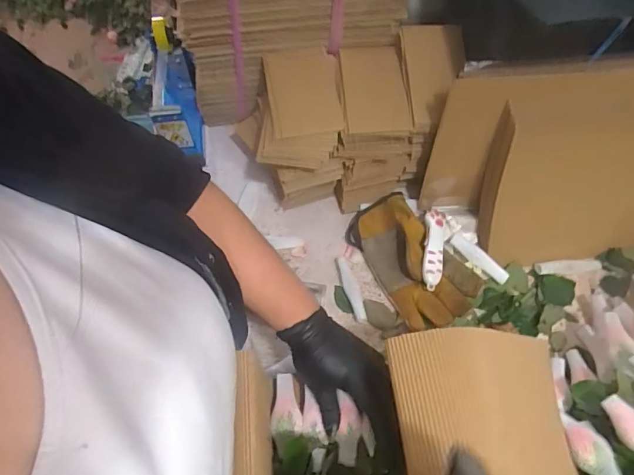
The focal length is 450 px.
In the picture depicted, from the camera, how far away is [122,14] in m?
2.01

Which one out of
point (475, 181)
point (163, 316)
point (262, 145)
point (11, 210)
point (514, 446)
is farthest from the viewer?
point (475, 181)

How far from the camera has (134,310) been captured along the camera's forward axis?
9.46 inches

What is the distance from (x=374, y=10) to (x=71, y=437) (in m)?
0.57

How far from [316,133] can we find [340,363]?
276mm

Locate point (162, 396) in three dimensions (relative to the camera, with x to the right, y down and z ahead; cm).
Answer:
(-8.1, 8.3, 23.6)

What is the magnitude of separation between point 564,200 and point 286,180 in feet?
1.25

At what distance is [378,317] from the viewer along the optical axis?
604 millimetres

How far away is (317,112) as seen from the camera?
56.8 cm

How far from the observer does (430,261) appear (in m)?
0.60

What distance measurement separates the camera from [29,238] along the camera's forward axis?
8.17 inches

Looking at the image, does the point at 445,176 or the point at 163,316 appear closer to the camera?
the point at 163,316

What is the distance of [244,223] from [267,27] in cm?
28.6

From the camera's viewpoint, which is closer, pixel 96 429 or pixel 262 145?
pixel 96 429

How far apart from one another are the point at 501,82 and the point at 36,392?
501 millimetres

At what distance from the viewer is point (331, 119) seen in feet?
1.85

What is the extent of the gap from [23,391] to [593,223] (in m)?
0.68

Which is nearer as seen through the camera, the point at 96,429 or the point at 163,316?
the point at 96,429

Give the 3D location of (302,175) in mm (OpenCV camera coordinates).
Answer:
(-20, -82, 600)

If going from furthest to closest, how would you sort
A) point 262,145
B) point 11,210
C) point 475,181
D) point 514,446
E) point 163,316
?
1. point 475,181
2. point 262,145
3. point 514,446
4. point 163,316
5. point 11,210

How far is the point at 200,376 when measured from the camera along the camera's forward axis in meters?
0.26

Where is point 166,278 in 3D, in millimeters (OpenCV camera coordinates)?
(-91, 25, 274)

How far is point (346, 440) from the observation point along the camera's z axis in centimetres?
46.1
